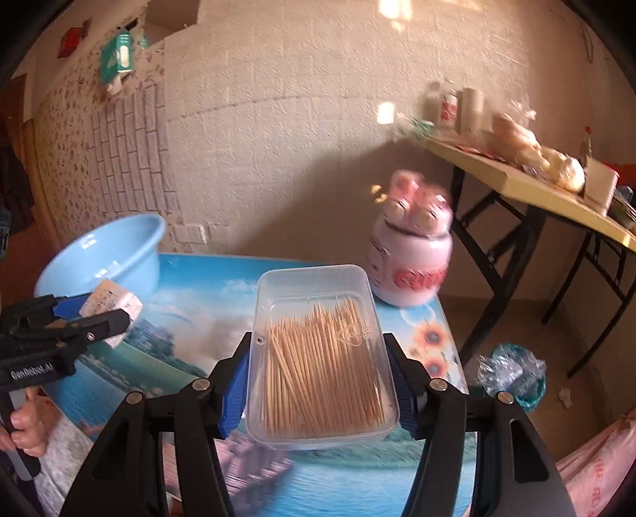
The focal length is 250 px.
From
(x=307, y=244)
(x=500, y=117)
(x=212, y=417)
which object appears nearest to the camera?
(x=212, y=417)

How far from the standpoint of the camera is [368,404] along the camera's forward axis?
0.089 meters

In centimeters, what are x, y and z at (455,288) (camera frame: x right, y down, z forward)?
(61.4, 6.7, 97.5)

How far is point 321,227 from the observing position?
90.2 centimetres

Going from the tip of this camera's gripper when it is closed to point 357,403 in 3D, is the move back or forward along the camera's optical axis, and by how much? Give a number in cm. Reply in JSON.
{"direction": "back", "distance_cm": 3.8}

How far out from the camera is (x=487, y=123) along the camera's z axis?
52.4 cm

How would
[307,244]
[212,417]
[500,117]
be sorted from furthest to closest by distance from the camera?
[307,244]
[500,117]
[212,417]

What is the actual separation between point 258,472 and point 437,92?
0.942 meters

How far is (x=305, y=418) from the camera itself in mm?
87

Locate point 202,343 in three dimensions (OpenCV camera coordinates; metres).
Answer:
(-0.132, 0.080, 0.247)

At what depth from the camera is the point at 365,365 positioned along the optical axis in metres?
0.108

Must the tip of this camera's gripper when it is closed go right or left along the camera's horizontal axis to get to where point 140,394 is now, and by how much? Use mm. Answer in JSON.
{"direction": "left", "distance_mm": 63}

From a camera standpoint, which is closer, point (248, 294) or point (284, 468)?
point (284, 468)

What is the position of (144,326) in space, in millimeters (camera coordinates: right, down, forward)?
(-233, 71, 258)

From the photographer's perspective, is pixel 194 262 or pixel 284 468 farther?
pixel 194 262

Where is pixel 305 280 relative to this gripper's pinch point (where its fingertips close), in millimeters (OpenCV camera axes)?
(-10, -32, 22)

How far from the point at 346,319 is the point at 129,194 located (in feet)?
4.241

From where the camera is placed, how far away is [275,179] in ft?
2.663

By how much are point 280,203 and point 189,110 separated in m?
0.531

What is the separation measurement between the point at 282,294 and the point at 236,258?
27.9 cm

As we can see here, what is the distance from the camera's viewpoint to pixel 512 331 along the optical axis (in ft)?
2.951

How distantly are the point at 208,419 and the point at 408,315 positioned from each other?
27.5 cm

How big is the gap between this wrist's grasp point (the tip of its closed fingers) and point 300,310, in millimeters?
23

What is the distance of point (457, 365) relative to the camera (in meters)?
0.225

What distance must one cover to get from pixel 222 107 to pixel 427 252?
2.721 ft

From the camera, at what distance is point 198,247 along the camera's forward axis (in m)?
1.033
